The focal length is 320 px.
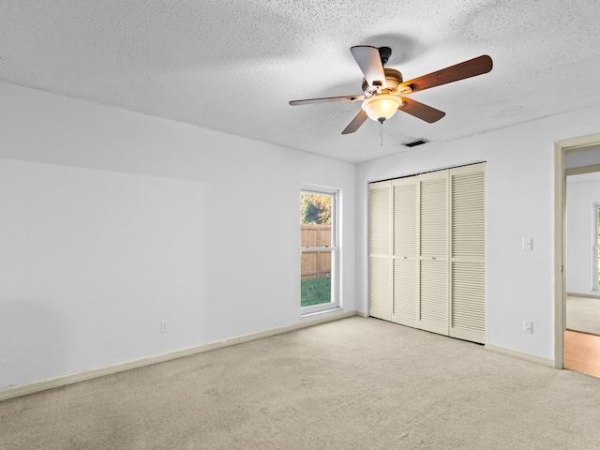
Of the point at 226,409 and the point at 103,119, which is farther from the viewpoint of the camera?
the point at 103,119

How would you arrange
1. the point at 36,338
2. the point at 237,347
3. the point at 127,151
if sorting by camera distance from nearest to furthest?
the point at 36,338
the point at 127,151
the point at 237,347

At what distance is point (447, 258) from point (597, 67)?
231cm

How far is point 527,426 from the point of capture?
6.86 feet

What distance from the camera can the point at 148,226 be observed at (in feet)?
10.2

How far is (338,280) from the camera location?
16.1 feet

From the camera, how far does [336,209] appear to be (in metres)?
4.98

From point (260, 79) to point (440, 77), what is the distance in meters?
1.27

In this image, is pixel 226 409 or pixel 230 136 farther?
pixel 230 136

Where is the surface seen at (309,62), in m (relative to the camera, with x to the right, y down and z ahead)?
(0.07, -1.09, 2.17)

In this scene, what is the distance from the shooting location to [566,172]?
170 inches

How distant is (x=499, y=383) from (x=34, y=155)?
4208mm

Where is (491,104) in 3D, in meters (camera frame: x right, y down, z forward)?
(1.70, -1.07, 2.87)

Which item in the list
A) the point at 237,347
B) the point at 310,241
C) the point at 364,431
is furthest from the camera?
the point at 310,241

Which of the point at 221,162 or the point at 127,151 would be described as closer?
the point at 127,151

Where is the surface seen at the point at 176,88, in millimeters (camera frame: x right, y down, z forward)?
(-987, -1092, 2590)

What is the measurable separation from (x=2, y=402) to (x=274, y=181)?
3.15m

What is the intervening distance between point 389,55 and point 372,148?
89.4 inches

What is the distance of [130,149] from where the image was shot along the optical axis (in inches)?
120

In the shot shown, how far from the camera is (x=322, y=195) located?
4859 millimetres

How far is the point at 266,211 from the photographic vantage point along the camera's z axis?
13.2 ft

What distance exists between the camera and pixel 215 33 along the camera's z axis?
187 cm

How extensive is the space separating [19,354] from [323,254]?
11.5 feet
